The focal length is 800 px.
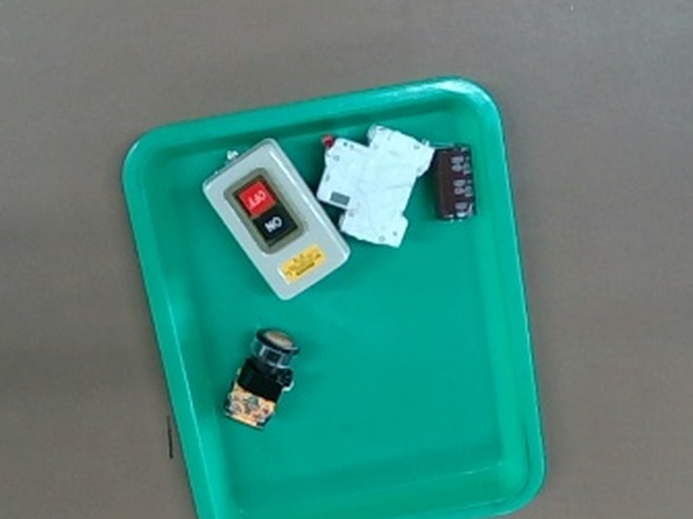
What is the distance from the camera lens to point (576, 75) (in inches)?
22.85

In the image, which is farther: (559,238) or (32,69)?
(559,238)

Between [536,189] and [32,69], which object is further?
[536,189]

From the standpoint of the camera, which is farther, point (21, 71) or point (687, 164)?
point (687, 164)

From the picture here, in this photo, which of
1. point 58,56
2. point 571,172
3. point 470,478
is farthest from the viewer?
point 470,478

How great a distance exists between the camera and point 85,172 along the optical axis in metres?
0.57

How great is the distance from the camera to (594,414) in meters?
0.64

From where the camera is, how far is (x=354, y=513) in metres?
0.63

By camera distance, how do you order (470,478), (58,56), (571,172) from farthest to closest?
(470,478) → (571,172) → (58,56)

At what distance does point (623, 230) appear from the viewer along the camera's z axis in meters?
0.61

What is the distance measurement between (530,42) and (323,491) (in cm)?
37.4

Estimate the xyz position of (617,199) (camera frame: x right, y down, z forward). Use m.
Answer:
(0.203, -0.045, 0.602)

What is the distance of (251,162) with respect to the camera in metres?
0.53

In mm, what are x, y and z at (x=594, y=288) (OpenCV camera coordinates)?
(189, 22, 616)

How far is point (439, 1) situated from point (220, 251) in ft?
0.78

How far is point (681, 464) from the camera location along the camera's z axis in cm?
65.1

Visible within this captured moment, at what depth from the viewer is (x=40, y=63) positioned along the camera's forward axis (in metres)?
0.55

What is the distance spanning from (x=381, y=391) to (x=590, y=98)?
26.8 cm

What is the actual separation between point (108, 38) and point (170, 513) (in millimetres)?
365

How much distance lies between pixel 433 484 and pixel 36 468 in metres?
0.31

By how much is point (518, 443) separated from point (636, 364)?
4.36 inches

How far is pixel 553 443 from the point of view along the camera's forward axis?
64.0cm

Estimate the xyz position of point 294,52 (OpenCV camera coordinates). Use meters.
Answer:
(-0.037, -0.146, 0.563)
